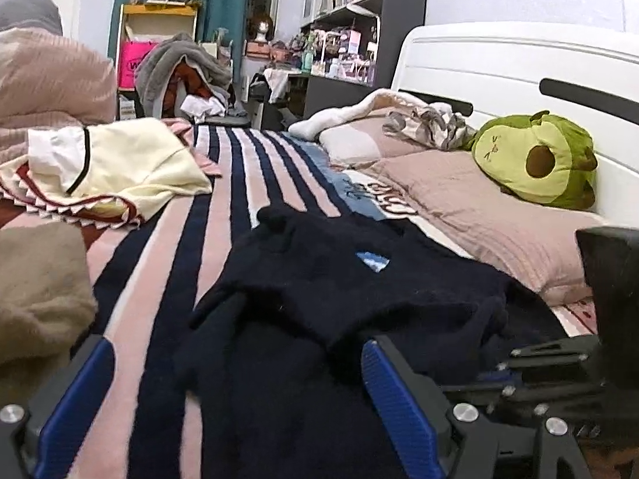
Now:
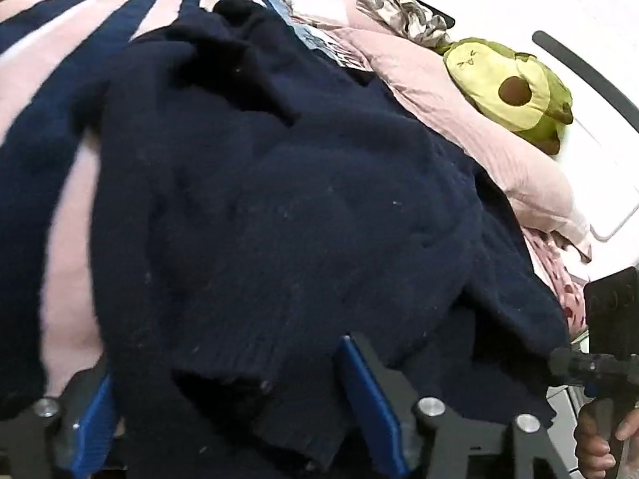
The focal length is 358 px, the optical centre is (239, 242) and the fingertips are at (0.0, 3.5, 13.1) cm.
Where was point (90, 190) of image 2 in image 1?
[198, 431]
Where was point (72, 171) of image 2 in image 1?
[185, 419]
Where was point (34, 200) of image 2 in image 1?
[166, 442]
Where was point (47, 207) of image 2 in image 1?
[176, 445]
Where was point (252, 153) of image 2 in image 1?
[300, 382]
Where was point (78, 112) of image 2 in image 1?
[179, 381]
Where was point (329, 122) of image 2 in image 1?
[354, 329]
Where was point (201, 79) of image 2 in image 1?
[255, 316]
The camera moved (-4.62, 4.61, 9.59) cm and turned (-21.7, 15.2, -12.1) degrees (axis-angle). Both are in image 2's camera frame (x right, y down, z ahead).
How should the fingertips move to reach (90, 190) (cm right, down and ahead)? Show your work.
Match in image 1: (198, 431)
Lens distortion: too large to triangulate
Estimated depth ~ 12.6 cm
Right of the camera ~ -5.6 cm
Down from the camera ~ -2.0 cm
Offset = (right, down, depth) - fingertips = (-5.6, -2.0, 12.6) - (0.0, 3.5, 13.1) = (-5.6, -5.5, -0.5) cm
Between the fingers? no
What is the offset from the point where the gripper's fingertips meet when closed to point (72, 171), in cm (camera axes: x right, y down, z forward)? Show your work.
Match in image 1: (185, 419)
Lens distortion: too large to triangulate
Estimated depth ~ 12.6 cm
Right of the camera ~ -6.5 cm
Down from the camera ~ -2.8 cm
Offset = (right, down, depth) - fingertips = (-6.5, -2.8, 12.6) - (0.0, 3.5, 13.1) = (-6.5, -6.3, -0.5) cm
Between the fingers? no
